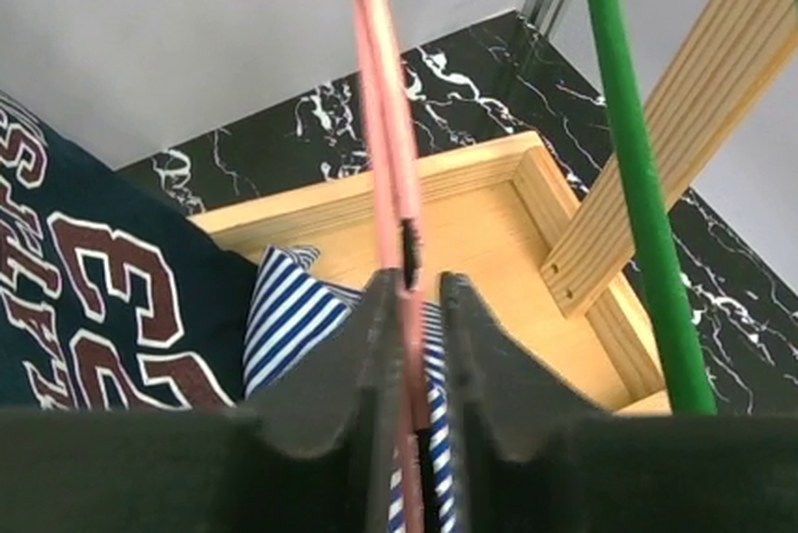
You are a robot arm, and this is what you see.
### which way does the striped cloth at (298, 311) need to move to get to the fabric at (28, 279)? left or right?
left

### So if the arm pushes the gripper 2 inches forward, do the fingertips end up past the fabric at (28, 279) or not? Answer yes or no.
no

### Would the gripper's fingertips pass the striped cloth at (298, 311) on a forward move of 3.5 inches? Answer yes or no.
no

